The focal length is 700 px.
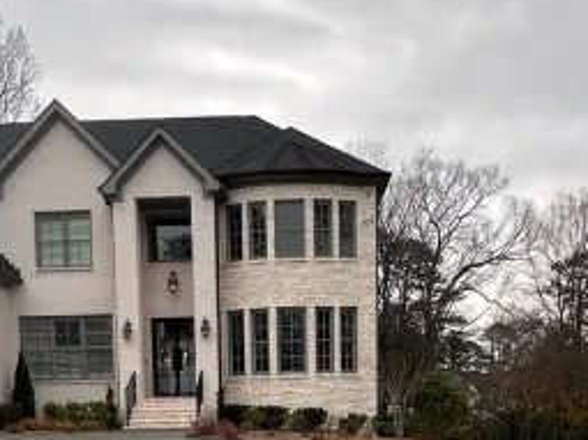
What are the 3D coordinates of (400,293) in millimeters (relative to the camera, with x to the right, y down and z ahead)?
(5585, 4022, 37003)

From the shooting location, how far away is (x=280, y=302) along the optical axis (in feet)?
62.9

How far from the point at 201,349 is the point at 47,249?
5.65m

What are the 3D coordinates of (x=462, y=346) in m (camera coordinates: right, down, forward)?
(9.25, 7.10, 38.26)

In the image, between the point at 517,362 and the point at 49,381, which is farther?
the point at 517,362

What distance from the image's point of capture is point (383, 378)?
25.5 metres

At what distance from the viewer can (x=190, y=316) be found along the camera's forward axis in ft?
67.1

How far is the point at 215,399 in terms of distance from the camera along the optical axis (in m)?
18.8

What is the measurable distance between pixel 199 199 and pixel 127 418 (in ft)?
20.9

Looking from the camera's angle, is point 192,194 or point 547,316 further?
point 547,316

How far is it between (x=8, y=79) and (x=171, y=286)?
21.7 meters

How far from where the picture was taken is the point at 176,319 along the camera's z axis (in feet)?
67.5

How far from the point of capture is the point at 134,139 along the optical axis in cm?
2379

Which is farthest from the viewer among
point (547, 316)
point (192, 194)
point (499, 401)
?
point (547, 316)

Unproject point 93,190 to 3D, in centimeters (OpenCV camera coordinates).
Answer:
(-593, -82, 2059)

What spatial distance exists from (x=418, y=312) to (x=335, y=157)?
59.8 ft

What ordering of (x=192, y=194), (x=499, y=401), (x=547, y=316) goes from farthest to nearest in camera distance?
(x=547, y=316), (x=499, y=401), (x=192, y=194)

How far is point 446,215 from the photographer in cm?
3843

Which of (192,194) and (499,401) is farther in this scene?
(499,401)

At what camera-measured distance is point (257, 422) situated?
1728cm

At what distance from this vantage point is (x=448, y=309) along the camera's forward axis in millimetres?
37869

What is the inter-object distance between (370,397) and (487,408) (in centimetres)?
1283

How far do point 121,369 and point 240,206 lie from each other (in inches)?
227
